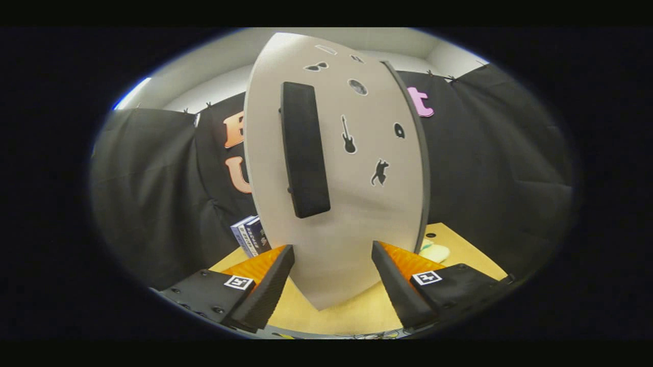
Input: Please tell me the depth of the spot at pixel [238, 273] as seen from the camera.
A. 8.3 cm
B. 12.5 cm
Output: A
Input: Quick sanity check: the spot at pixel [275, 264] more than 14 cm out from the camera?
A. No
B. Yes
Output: A
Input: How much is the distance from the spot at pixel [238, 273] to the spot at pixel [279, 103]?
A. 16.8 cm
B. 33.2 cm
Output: A
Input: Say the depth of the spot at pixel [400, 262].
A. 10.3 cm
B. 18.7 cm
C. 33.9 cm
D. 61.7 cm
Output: A
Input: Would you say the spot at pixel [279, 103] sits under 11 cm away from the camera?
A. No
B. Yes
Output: A
